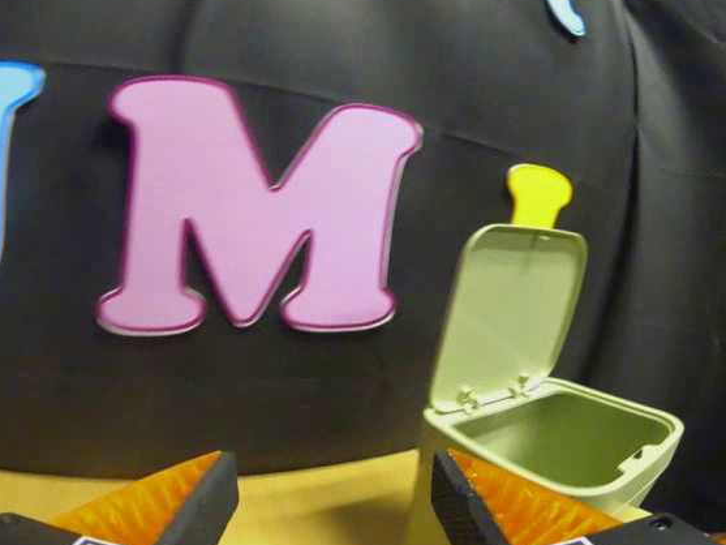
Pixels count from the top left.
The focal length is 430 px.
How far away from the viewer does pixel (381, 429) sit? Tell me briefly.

It's 62.8 centimetres away.

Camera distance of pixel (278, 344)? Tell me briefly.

Looks like 51.3 centimetres.

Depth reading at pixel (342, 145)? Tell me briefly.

The camera is 48.4 centimetres from pixel (342, 145).

